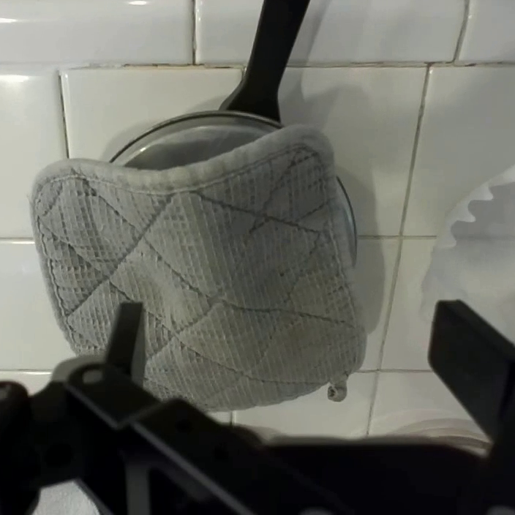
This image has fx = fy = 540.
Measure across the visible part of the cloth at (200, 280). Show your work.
Physical span ≈ 16.3 cm
Opposite edges: (51, 303), (352, 257)
Span in the image = √((352 − 51)² + (303 − 257)²) = 304 px
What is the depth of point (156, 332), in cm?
28.6
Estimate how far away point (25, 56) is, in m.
0.317
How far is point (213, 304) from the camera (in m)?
0.262
